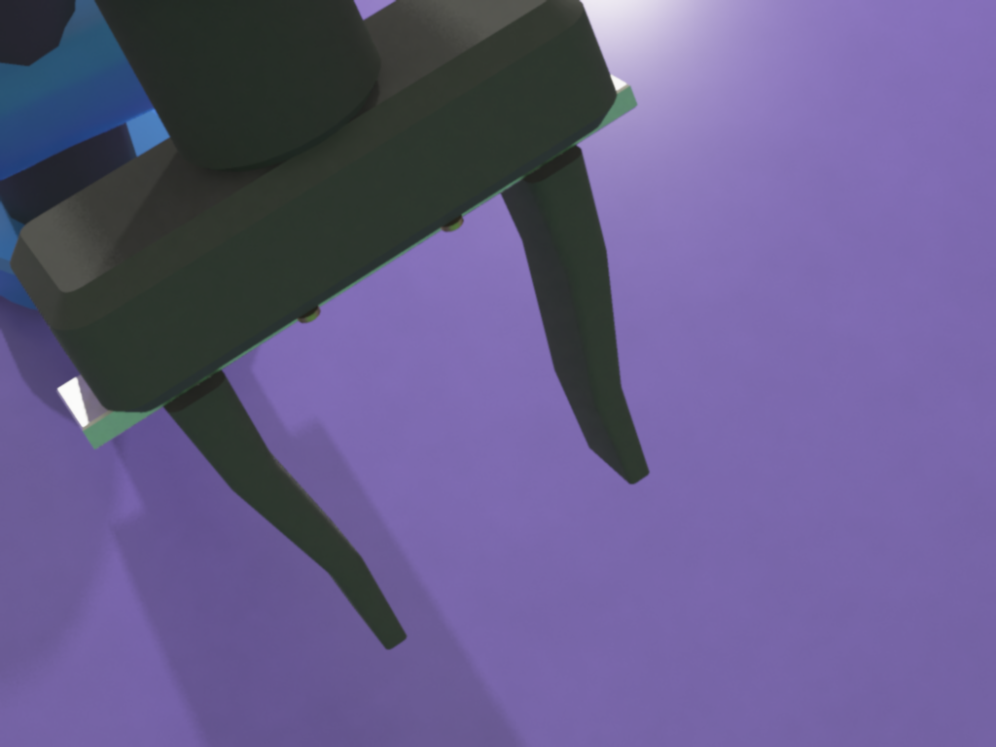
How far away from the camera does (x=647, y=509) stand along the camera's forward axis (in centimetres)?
86.6

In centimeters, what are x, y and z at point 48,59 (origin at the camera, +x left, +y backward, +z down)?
(19.0, -83.0, -13.2)

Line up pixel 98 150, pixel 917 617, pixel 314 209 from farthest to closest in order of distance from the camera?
pixel 98 150, pixel 917 617, pixel 314 209

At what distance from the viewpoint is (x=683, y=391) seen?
0.898 meters

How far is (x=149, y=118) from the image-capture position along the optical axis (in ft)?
3.135

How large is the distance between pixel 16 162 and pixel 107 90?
0.051 m

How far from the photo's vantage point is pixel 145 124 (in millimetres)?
954

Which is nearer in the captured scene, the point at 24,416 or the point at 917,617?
the point at 917,617

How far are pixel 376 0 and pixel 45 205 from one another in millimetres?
230

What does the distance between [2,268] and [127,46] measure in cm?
57.8

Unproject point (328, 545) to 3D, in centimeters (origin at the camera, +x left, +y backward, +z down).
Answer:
(3.6, -41.9, 3.6)

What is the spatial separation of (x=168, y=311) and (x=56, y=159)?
53.6 centimetres

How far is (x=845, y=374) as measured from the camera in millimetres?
898

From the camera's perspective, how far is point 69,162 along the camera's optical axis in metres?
0.883

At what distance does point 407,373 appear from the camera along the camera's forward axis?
910 millimetres

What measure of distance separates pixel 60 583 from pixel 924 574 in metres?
0.373

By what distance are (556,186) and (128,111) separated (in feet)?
1.640

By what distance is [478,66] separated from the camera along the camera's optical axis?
1.236 feet

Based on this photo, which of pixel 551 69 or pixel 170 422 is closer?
pixel 551 69

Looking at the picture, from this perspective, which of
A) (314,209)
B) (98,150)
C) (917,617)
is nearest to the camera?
(314,209)

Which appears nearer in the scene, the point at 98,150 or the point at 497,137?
the point at 497,137

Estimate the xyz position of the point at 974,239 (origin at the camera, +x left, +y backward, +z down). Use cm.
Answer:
(-22.6, -93.6, -6.4)

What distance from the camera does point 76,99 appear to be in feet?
2.766
